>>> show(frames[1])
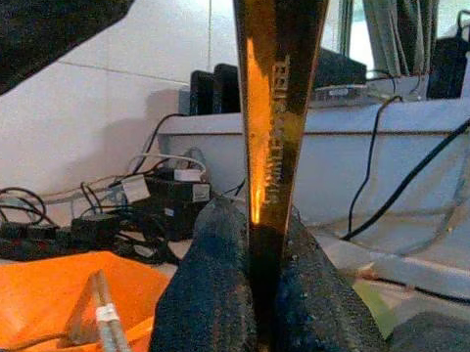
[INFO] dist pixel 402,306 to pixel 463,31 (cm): 35.1
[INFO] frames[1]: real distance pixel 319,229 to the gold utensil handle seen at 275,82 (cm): 52.4
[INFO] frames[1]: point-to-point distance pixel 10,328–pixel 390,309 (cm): 36.2
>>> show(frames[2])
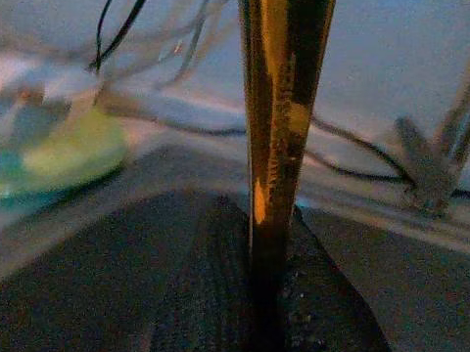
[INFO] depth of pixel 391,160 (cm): 37.0
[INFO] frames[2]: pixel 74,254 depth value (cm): 25.8
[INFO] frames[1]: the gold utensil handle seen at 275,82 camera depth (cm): 6.0
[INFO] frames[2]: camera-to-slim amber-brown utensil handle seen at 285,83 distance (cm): 5.9
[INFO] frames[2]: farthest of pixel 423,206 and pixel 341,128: pixel 341,128
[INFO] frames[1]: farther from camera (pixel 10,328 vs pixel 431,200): pixel 431,200
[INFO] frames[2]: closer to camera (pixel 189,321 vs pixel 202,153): pixel 189,321
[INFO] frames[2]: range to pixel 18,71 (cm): 36.4
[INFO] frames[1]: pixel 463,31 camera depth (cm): 51.1
